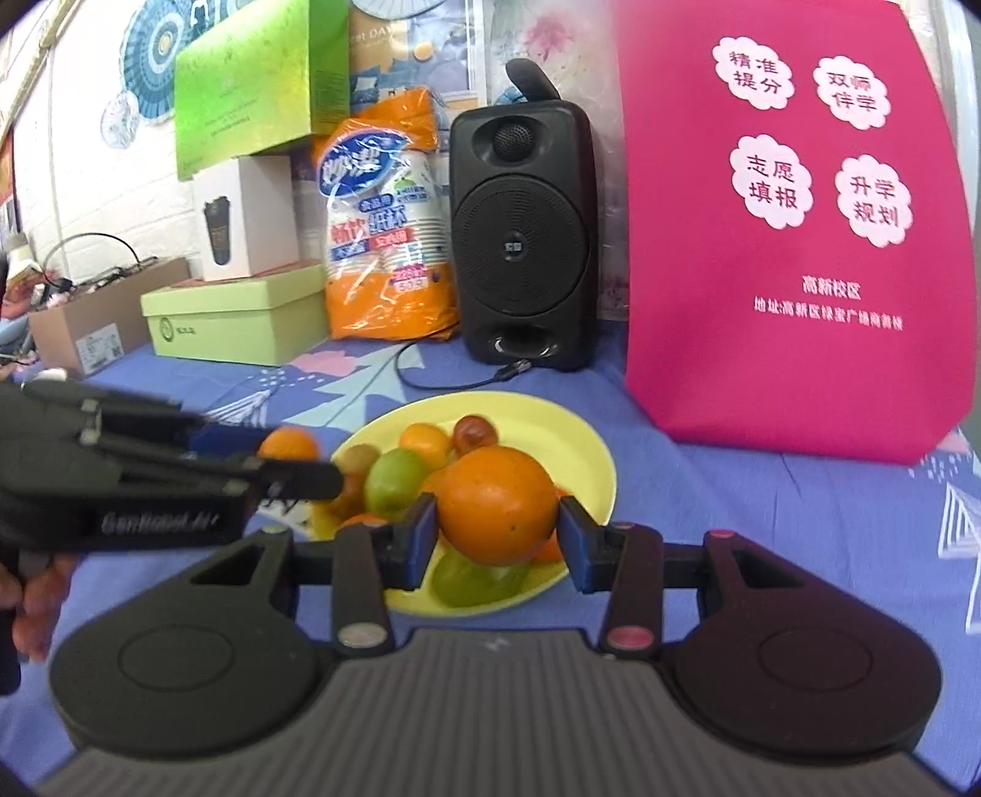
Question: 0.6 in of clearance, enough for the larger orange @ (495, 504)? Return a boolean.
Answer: false

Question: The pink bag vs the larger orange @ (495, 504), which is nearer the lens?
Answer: larger orange

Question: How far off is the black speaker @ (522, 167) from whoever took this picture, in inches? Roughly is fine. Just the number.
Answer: 13

